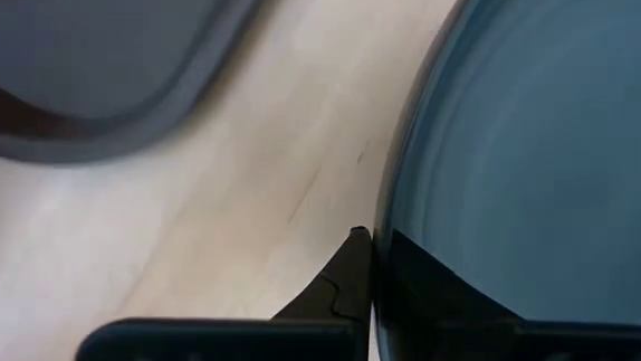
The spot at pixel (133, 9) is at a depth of 16.8 cm.
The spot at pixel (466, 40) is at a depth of 10.9 cm.
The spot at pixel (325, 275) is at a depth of 7.4 cm.
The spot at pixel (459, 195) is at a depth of 12.0 cm.
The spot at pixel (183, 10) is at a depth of 17.3 cm.
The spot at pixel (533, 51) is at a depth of 11.7 cm.
